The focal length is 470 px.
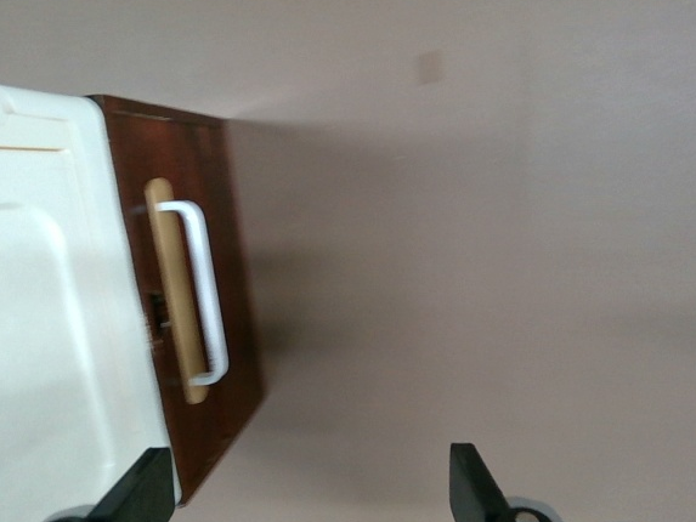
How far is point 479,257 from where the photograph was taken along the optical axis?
0.505m

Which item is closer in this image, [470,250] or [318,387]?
[470,250]

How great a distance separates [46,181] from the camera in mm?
294

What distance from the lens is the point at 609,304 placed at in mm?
490

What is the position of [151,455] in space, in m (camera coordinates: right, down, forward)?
(-0.058, 0.057, 0.134)

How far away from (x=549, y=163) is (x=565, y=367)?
8.72 inches

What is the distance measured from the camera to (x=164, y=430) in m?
0.393

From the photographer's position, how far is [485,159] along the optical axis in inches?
18.96

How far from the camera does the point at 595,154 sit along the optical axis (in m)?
0.461

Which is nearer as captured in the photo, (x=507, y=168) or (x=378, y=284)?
(x=507, y=168)

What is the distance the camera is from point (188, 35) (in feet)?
1.675

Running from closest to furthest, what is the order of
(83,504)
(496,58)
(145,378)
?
(83,504) → (145,378) → (496,58)

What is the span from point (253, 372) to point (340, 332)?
0.392ft

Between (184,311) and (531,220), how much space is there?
1.160 feet

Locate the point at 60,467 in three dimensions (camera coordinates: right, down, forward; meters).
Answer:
(-0.184, 0.132, 0.292)

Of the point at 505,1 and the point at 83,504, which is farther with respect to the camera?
the point at 505,1

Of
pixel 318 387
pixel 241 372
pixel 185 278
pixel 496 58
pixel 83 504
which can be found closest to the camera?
pixel 83 504

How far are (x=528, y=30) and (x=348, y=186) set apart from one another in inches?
8.91

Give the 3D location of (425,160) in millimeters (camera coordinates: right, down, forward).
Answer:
(80, -103, 493)

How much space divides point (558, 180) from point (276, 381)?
39.7cm

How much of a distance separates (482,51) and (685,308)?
329 millimetres

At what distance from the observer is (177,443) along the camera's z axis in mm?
409

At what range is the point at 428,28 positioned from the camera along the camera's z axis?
46.5cm
